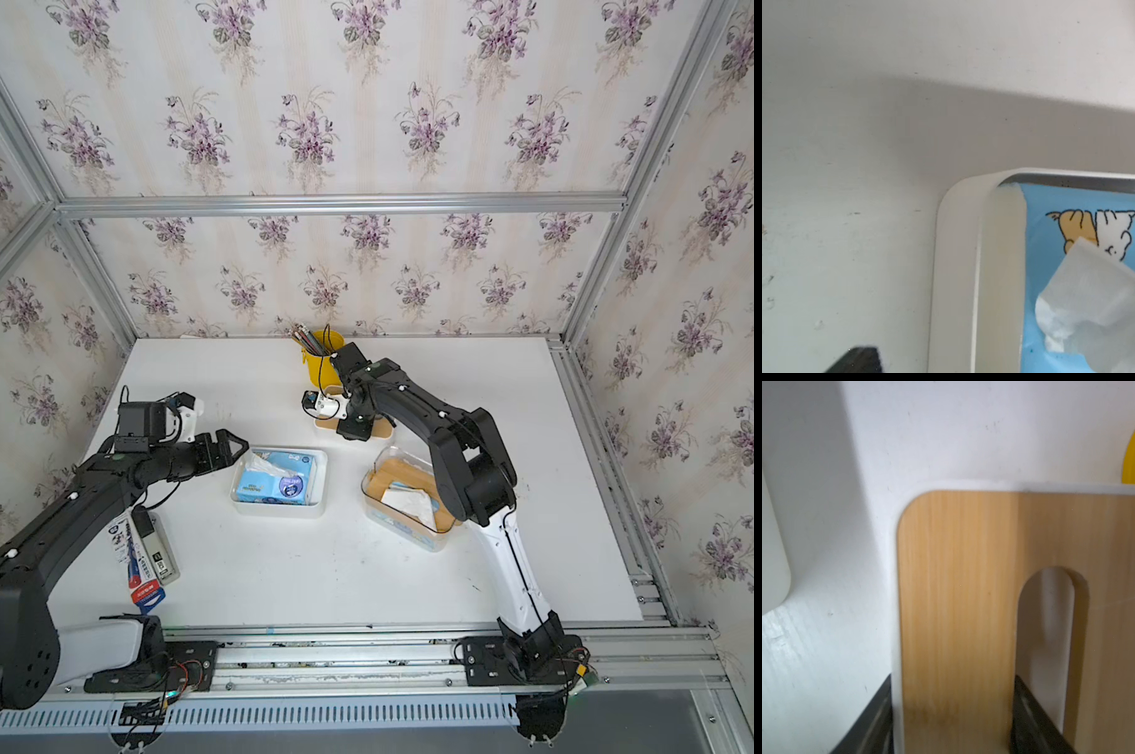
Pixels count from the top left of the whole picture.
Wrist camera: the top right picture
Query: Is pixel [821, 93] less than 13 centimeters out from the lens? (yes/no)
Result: no
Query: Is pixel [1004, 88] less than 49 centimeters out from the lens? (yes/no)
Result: yes
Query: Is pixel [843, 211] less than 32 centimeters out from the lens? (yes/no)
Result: yes
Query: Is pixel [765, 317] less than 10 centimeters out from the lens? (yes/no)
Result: no
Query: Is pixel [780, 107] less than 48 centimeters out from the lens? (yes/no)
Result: yes
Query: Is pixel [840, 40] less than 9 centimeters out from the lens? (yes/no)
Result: no
